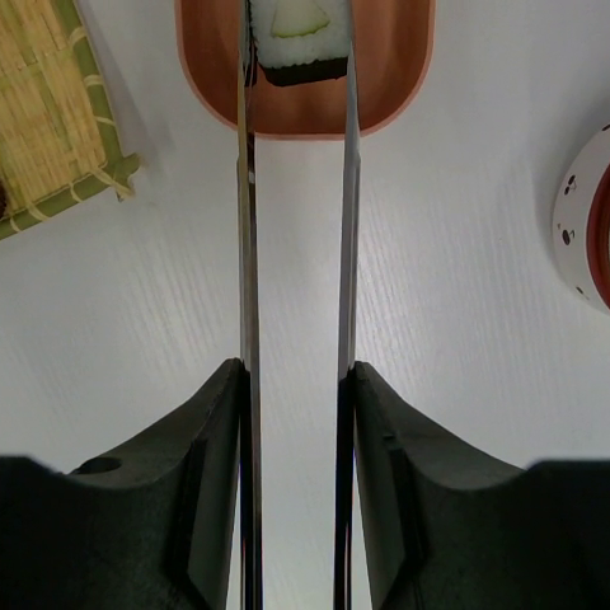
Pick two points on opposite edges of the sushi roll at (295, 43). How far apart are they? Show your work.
True span ≈ 3.7 cm
Edge pixels: (256, 43), (350, 43)
Span in the image = 350 − 256 = 94 px
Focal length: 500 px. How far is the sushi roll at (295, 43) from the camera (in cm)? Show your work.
Distance = focal length × true span / span in the image = 500 × 3.7 / 94 = 19.7 cm
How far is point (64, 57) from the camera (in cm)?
22.3
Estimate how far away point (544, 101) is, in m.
0.243
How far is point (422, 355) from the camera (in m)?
0.279
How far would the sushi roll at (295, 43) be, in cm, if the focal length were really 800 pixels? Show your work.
Distance = focal length × true span / span in the image = 800 × 3.7 / 94 = 31.5 cm
